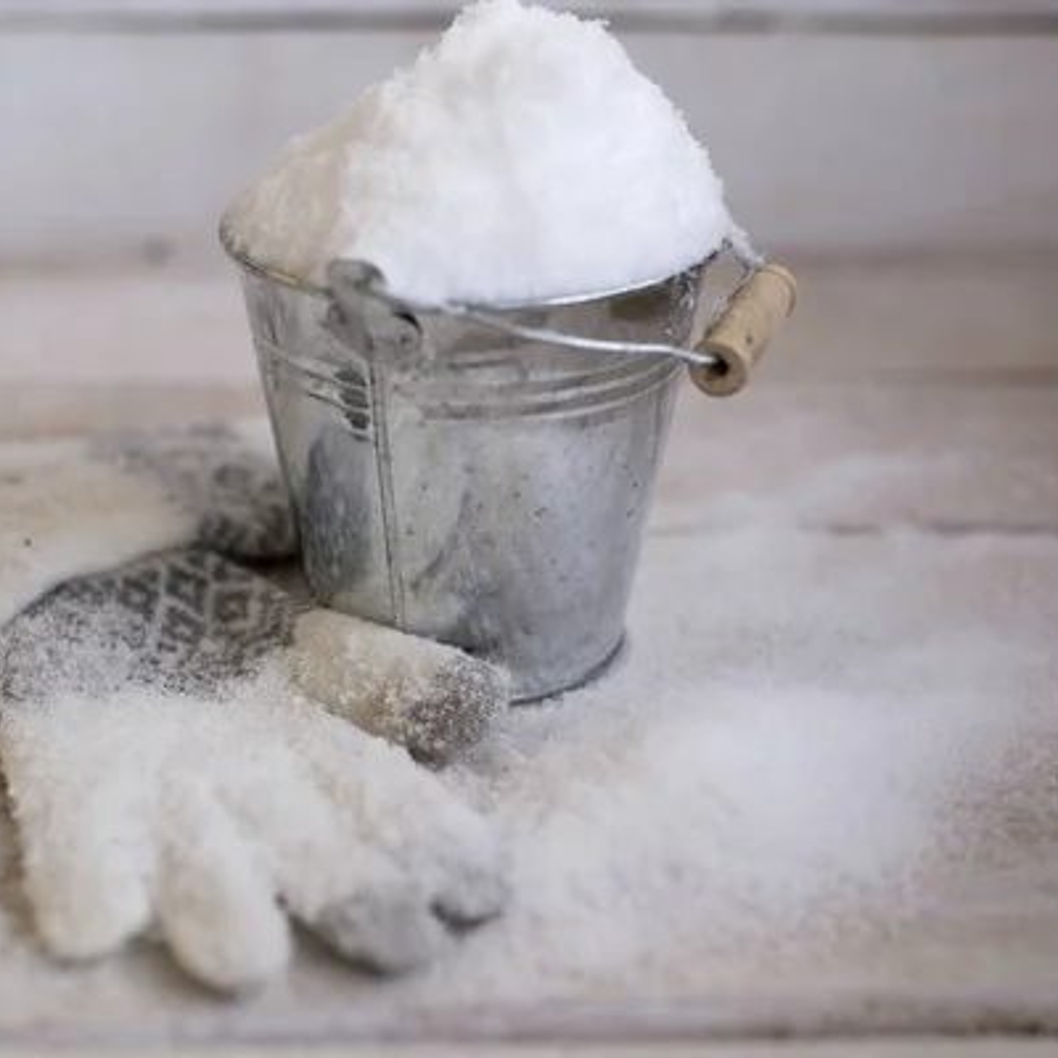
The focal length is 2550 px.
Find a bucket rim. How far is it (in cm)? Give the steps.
Position in the image: (493, 308)
Edges: (223, 249), (699, 271)
Size in pixels = √((699 − 223)² + (271 − 249)²) = 477 px
Physical size ≈ 12.8 cm
Distance from the camera = focal length × physical size / size in pixels = 2550 × 12.8 / 477 = 68.4 cm
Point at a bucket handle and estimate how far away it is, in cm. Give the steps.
Position in the image: (704, 363)
Edges: (334, 294), (778, 331)
Size in pixels = √((778 − 334)² + (331 − 294)²) = 446 px
Physical size ≈ 11.8 cm
Distance from the camera = focal length × physical size / size in pixels = 2550 × 11.8 / 446 = 67.5 cm
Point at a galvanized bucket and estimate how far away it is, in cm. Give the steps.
Position in the image: (477, 458)
Edges: (223, 242), (636, 543)
Size in pixels = √((636 − 223)² + (543 − 242)²) = 511 px
Physical size ≈ 14.0 cm
Distance from the camera = focal length × physical size / size in pixels = 2550 × 14.0 / 511 = 69.9 cm
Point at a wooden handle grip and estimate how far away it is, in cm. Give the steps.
Position in the image: (744, 331)
Edges: (704, 392), (784, 271)
Size in pixels = √((784 − 704)² + (392 − 271)²) = 145 px
Physical size ≈ 3.9 cm
Distance from the camera = focal length × physical size / size in pixels = 2550 × 3.9 / 145 = 68.6 cm
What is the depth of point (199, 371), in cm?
100.1
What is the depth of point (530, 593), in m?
0.711
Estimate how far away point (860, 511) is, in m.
0.854
